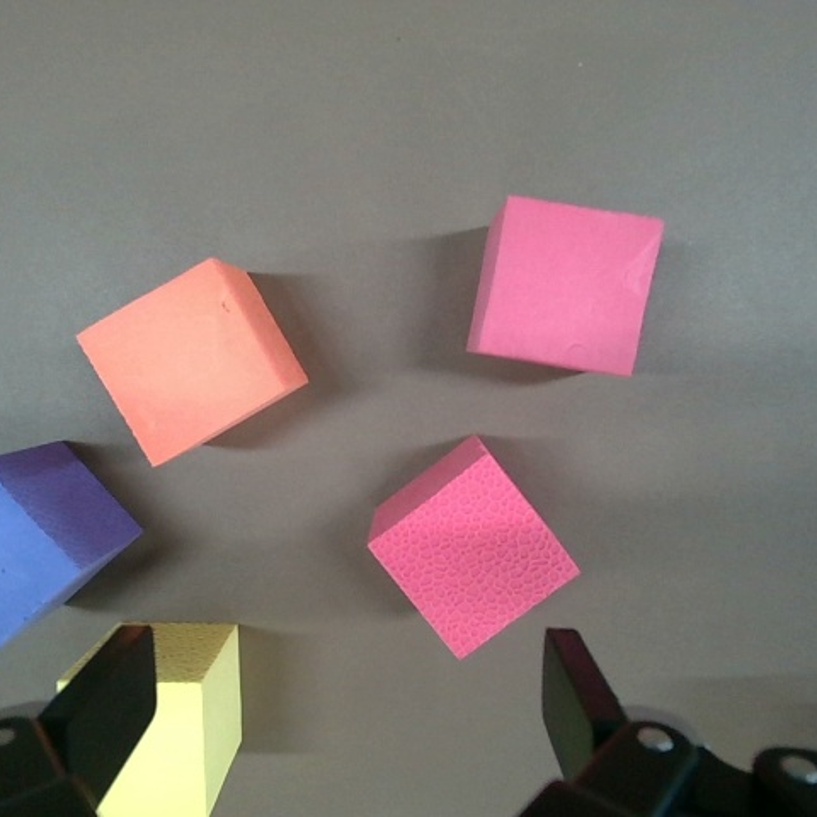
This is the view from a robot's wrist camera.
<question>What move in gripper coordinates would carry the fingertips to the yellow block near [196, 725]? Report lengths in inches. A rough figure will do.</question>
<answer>3 inches left, 3 inches down, 4 inches forward.</answer>
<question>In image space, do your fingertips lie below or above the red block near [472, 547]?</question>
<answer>Below.</answer>
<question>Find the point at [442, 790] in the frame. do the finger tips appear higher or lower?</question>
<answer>Higher.</answer>
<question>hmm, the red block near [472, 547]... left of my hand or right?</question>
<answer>Right.</answer>
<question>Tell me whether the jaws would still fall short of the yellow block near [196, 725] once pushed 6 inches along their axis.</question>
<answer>No.</answer>
